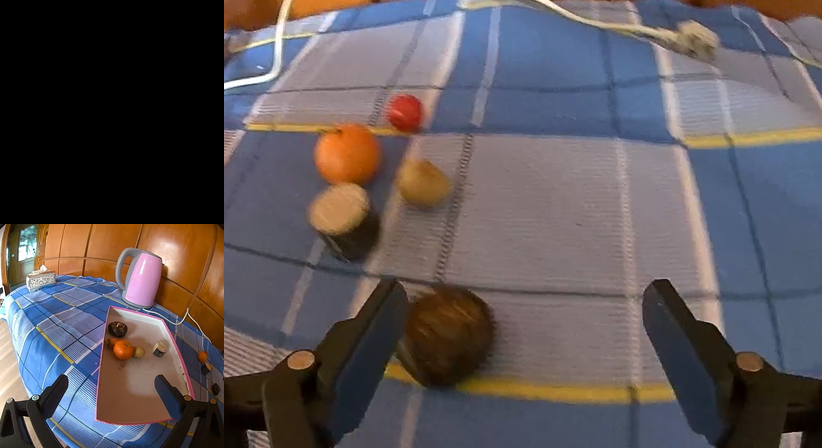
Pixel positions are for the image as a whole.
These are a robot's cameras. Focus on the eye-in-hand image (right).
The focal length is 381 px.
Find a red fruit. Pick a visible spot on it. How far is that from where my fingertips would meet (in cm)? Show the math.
Where the fingertips would meet: pixel (526, 283), depth ≈ 12.9 cm
Red fruit: pixel (406, 111), depth ≈ 23.5 cm
Forward = object depth - fingertip depth = 23.5 - 12.9 = 10.6 cm
Right of the fingertips ≈ -7.7 cm
Down from the fingertips ≈ -8.1 cm
Straight-line distance = √(forward² + right² + down²) = √(10.6² + (-7.7)² + (-8.1)²) = 15.4 cm
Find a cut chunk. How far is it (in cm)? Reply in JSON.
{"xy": [344, 221], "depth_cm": 17.1}
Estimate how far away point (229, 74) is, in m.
0.325
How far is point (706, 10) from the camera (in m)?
0.363
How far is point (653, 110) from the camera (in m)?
0.242
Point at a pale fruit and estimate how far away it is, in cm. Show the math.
Position in the image: (425, 182)
Opposite edges: (398, 171), (447, 196)
Span in pixels = √((447 - 398)² + (196 - 171)²) = 55 px
Physical span ≈ 3.0 cm
Depth = focal length · physical span / span in pixels = 381 · 3.0 / 55 = 20.8 cm
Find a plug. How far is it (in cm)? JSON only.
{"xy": [693, 37], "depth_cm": 27.8}
